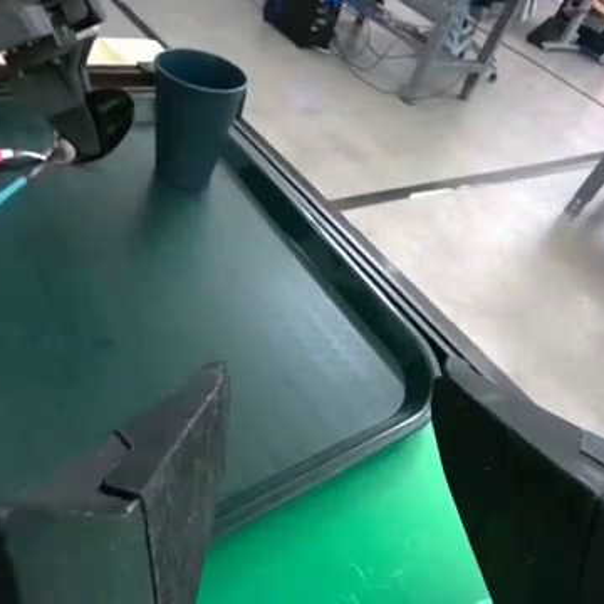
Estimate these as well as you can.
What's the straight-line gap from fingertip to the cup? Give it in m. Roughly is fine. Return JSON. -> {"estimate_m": 0.40}
